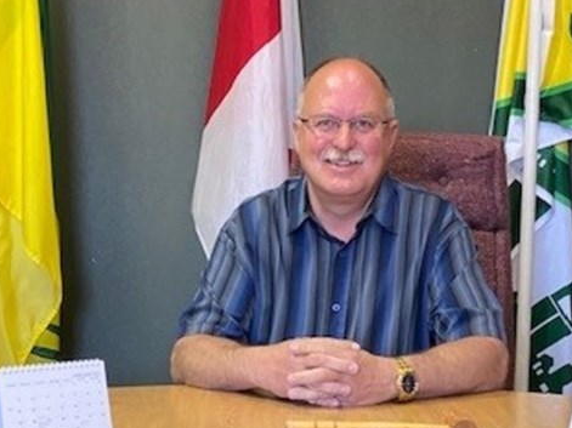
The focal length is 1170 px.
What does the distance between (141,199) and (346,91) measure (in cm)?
89

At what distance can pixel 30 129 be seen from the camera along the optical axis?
261cm

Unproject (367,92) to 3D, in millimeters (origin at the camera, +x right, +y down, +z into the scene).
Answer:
(150, -225, 2158)

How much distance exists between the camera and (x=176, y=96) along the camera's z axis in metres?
2.86

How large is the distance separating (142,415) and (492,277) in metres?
0.89

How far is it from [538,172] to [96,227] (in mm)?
1077

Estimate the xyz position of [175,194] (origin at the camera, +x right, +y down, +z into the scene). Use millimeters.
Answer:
(-270, -48, 2888)

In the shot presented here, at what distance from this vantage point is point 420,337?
84.6 inches

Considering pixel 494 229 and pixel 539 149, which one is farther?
pixel 539 149

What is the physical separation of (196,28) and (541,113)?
854mm

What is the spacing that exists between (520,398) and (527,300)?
811 mm

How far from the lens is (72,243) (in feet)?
9.47

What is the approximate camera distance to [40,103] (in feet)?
8.57

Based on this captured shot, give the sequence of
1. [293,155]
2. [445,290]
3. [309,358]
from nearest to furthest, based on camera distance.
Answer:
[309,358], [445,290], [293,155]

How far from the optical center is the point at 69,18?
283 centimetres

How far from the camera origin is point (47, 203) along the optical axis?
2645 millimetres

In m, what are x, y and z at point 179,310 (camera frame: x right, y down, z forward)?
(-0.26, 0.24, 2.93)

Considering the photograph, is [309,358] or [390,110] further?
[390,110]

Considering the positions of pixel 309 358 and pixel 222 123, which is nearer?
pixel 309 358

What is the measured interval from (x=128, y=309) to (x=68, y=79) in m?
0.58

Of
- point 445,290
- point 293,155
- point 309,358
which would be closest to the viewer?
point 309,358

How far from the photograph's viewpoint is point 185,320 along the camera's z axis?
2.06 m

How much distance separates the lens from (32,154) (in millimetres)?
2608
